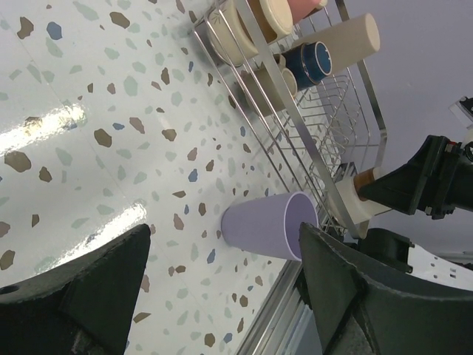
With respect to the fingers, the lavender cup near (x=266, y=222) is located on the right.
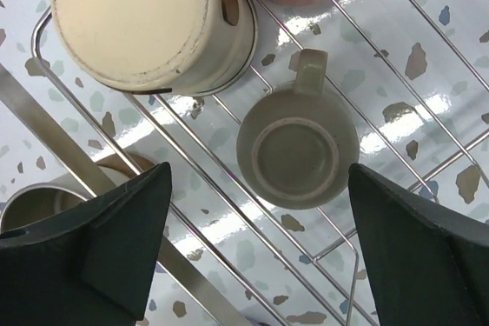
With respect to the fingers, the mug is located on the right.
